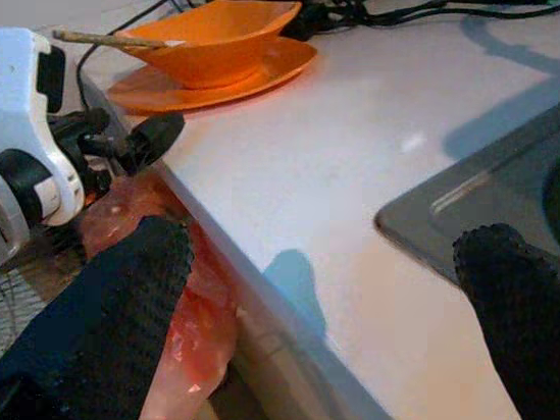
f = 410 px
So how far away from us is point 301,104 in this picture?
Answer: about 36.7 centimetres
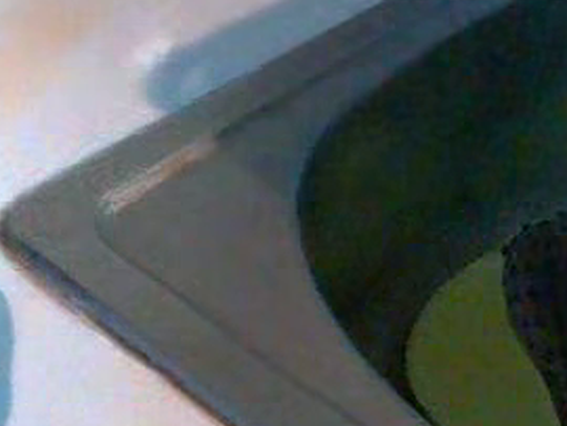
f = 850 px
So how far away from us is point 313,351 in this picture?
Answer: about 21.5 centimetres
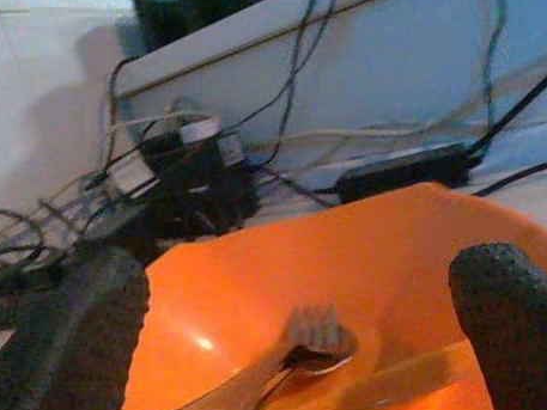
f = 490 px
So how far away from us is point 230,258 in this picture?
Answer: about 27.1 centimetres
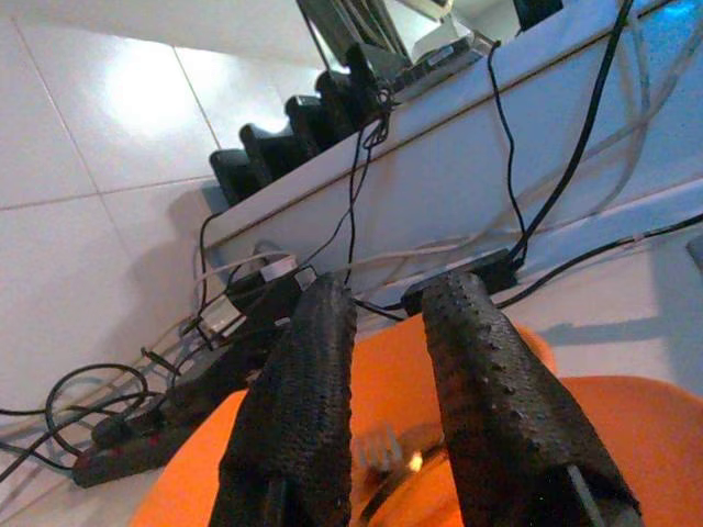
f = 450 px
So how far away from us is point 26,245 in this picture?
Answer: about 55.4 centimetres
